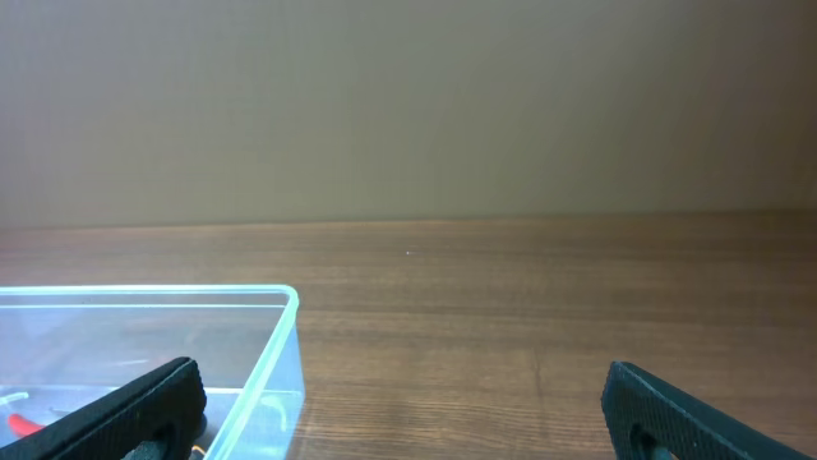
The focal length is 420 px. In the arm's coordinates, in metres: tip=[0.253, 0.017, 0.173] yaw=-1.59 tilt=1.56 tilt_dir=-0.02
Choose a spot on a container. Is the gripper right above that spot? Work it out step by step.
Container: pixel (89, 336)
Where the gripper would land: below the picture
Gap right in the picture ≈ -0.271 m
Gap up in the picture ≈ 0.194 m
Picture right, in the arm's axes = (cos(yaw), sin(yaw)) = (cos(-1.59), sin(-1.59)) = (-0.019, -1.000)
Picture up, in the arm's axes = (-sin(yaw), cos(yaw)) = (1.000, -0.019)
Move = gap right × picture right + gap up × picture up = -0.271 × (-0.019, -1.000) + 0.194 × (1.000, -0.019) = (0.199, 0.267) m
Goal = tip + move = (0.253, 0.017) + (0.199, 0.267) = (0.452, 0.284) m
Distance to move = √(0.199² + 0.267²) = 0.333 m
Lined up (within 0.02 m)? 0.333 ≥ 0.02, so no
